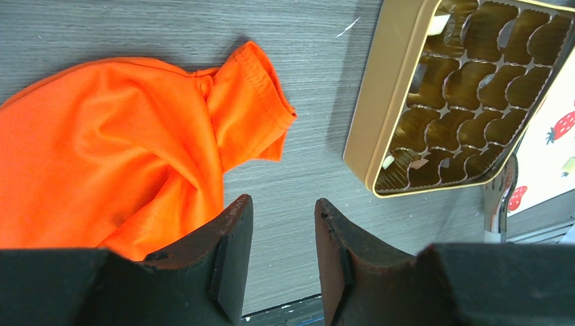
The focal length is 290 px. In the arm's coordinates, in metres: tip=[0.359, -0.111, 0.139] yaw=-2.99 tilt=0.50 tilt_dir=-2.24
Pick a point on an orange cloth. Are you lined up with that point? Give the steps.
Orange cloth: pixel (128, 132)
Spot straight below the gripper: (236, 125)
Offset right in the picture ≈ -0.077 m
Offset up in the picture ≈ 0.009 m, ignoring height (the point only appears below the landing spot because of the viewpoint)
Picture right, in the arm's axes = (cos(yaw), sin(yaw)) = (cos(-2.99), sin(-2.99)) = (-0.989, -0.151)
Picture up, in the arm's axes = (-sin(yaw), cos(yaw)) = (0.151, -0.989)
Move = offset right × picture right + offset up × picture up = -0.077 × (-0.989, -0.151) + 0.009 × (0.151, -0.989) = (0.078, 0.003) m
Goal = tip + move = (0.359, -0.111) + (0.078, 0.003) = (0.437, -0.108) m
Length of the move = √(0.078² + 0.003²) = 0.078 m
Lined up (within 0.02 m)? 0.078 ≥ 0.02, so no
